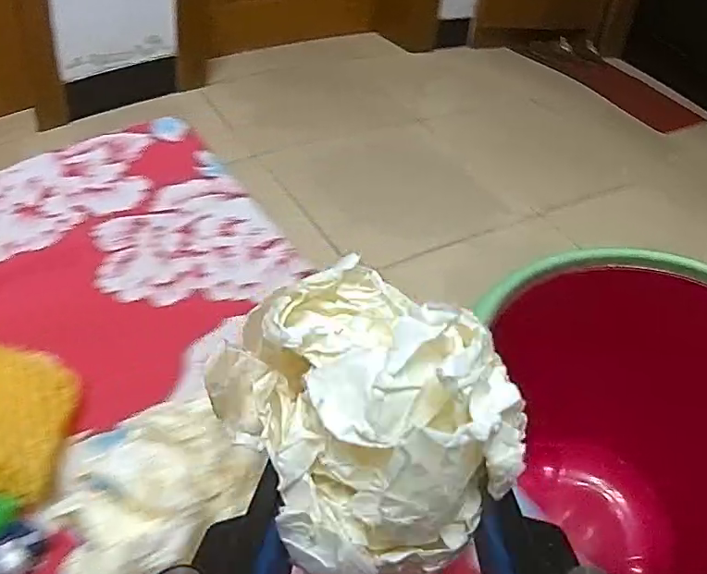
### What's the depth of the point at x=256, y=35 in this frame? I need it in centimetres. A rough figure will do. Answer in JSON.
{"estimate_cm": 189}

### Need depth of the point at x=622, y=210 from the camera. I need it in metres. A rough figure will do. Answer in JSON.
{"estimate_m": 1.36}

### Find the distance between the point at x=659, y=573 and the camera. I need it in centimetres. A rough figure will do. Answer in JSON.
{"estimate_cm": 39}

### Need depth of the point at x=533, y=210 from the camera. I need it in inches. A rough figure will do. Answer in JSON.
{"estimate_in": 52}

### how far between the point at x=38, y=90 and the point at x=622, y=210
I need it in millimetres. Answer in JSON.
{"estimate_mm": 1651}

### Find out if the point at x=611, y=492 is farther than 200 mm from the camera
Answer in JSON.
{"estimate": true}

